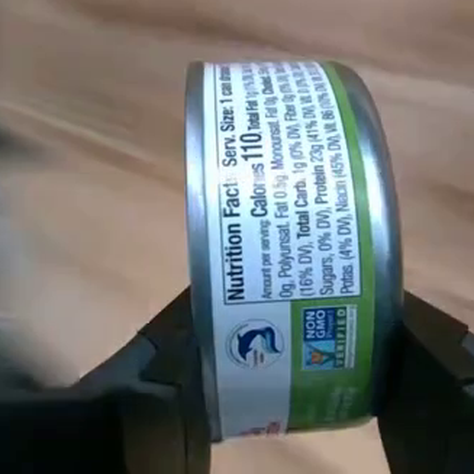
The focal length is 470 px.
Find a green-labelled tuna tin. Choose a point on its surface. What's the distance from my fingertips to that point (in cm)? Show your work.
Where the fingertips would meet: at (297, 295), depth ≈ 10.9 cm
Green-labelled tuna tin: at (292, 196), depth ≈ 7.5 cm
Forward = object depth - fingertip depth = 7.5 - 10.9 = -3.4 cm
Right of the fingertips ≈ -0.4 cm
Down from the fingertips ≈ -2.1 cm
Total distance = √(forward² + right² + down²) = √((-3.4)² + (-0.4)² + (-2.1)²) = 4.0 cm
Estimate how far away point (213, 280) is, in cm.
7.4
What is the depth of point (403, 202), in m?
0.235
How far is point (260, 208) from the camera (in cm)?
7.4
